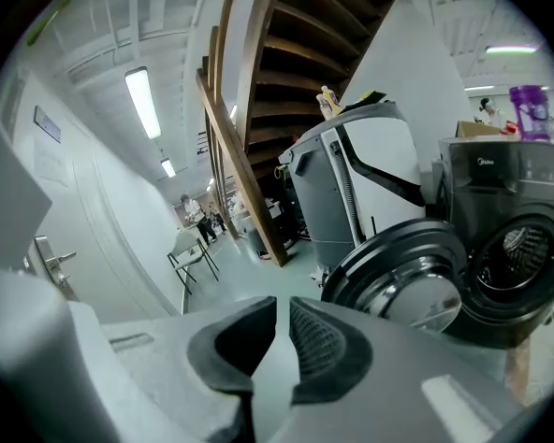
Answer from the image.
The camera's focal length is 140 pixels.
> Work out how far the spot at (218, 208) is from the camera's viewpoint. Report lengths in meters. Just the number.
3.044
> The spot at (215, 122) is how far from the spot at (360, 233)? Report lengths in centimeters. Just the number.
146.3
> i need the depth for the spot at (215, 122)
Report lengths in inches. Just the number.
44.3
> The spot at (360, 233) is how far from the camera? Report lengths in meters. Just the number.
0.632
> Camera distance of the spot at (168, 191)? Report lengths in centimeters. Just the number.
364.8
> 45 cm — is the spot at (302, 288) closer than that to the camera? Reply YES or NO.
NO
